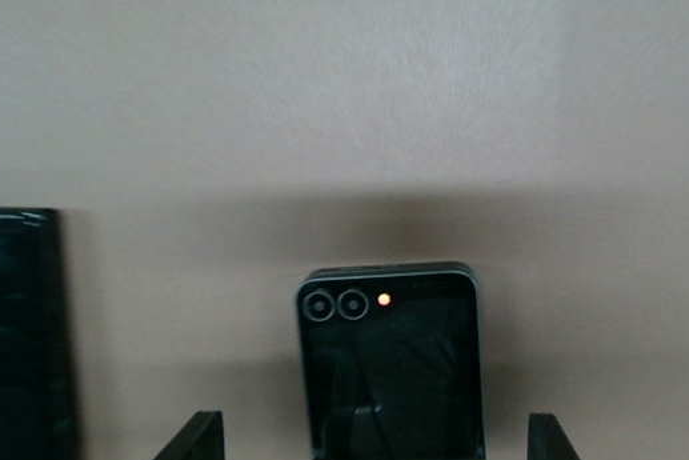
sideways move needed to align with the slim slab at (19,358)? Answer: 0.149 metres to the left
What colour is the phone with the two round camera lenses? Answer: The phone is black.
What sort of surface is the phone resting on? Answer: It is resting on a plain, flat, beige-grey surface.
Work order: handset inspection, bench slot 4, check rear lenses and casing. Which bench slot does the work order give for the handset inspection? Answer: The work order gives bench slot 4.
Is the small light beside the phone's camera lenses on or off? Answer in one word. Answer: On
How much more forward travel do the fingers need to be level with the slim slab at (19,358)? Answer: 0.045 metres
